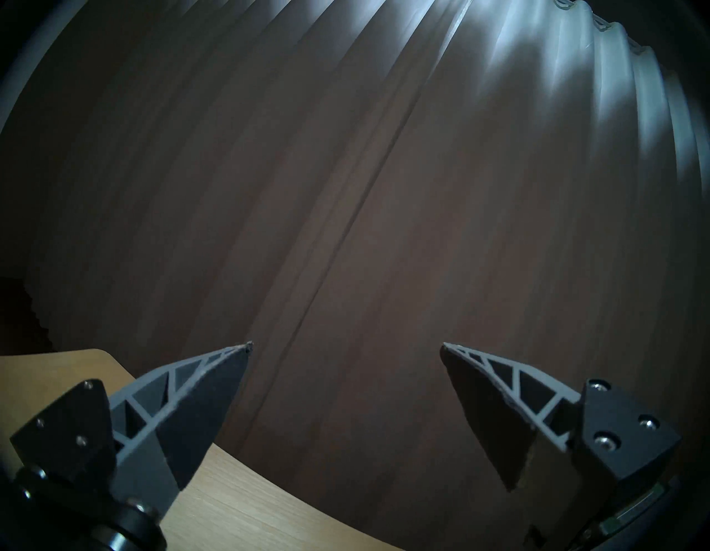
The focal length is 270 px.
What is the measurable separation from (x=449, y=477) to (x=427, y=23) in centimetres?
156.6

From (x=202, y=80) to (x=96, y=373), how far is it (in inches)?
46.35

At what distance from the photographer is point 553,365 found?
0.691 meters

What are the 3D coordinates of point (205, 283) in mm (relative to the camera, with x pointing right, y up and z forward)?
(-476, -31, 848)

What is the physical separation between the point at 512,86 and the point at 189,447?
1.193m

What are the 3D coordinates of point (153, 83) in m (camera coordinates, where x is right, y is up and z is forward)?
(-0.897, 0.866, 1.002)

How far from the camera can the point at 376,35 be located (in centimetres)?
89.1

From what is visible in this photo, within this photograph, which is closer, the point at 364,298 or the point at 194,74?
the point at 364,298

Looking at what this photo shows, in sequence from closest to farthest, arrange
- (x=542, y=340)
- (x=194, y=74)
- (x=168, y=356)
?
1. (x=542, y=340)
2. (x=168, y=356)
3. (x=194, y=74)

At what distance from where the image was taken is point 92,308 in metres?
0.896

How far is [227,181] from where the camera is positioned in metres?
0.881

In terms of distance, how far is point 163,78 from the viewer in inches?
39.23

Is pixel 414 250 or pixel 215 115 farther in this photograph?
pixel 215 115

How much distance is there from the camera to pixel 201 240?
2.845 feet

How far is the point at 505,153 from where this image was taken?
78.8 cm

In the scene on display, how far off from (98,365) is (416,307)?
0.699 meters

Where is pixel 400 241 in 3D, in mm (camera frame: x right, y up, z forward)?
(145, 96, 791)

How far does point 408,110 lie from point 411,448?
40.88 inches

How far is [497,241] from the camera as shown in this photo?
2.483 feet

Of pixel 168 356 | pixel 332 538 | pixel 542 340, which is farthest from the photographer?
pixel 168 356

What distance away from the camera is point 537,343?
707 mm

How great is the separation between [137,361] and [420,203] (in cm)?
109.3

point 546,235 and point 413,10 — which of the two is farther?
point 413,10
